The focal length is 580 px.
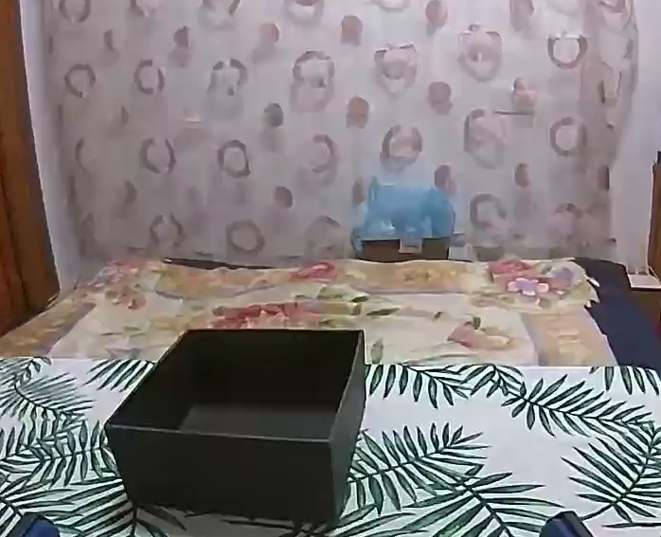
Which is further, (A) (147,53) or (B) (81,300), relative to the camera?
(A) (147,53)

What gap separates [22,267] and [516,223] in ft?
5.604

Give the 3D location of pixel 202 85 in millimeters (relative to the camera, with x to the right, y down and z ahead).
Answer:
(-485, -721, 2160)

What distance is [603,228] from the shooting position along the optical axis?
209.5 cm

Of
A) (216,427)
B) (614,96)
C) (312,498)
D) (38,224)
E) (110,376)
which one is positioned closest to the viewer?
(312,498)

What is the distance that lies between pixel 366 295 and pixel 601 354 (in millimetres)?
575

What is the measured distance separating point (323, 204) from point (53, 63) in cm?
130.1

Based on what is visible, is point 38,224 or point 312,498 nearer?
point 312,498

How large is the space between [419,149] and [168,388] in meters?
1.922

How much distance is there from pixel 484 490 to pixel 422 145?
1.960 metres

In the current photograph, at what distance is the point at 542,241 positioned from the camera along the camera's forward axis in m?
2.148

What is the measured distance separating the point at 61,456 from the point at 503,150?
2013 millimetres

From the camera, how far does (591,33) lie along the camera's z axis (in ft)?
6.245

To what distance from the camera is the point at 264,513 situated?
29.5cm

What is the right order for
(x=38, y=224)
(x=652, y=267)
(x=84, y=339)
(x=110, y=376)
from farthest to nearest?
(x=38, y=224) → (x=652, y=267) → (x=84, y=339) → (x=110, y=376)

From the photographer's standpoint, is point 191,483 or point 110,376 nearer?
point 191,483

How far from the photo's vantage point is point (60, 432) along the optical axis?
39.0cm

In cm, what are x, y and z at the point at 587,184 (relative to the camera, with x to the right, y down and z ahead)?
(97.1, -34.5, 205.9)

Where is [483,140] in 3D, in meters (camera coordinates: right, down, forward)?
(0.570, -0.489, 2.109)

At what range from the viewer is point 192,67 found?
84.33 inches

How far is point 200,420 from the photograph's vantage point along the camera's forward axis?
15.52 inches

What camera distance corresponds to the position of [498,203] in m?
2.151

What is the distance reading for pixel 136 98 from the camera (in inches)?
86.44
